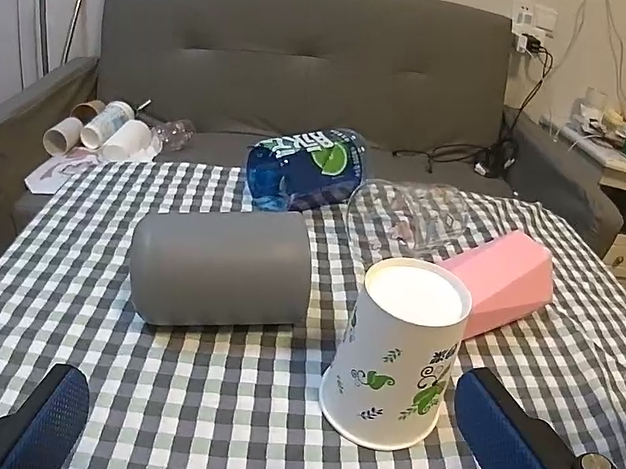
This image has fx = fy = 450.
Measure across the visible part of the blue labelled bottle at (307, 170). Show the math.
Physical size ~ 11.3 cm
Edges: (246, 180), (366, 161)
Apparent size = sqrt((366 - 246)**2 + (180 - 161)**2) = 121 px
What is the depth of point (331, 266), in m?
0.346
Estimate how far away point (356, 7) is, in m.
1.037
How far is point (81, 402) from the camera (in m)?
0.098
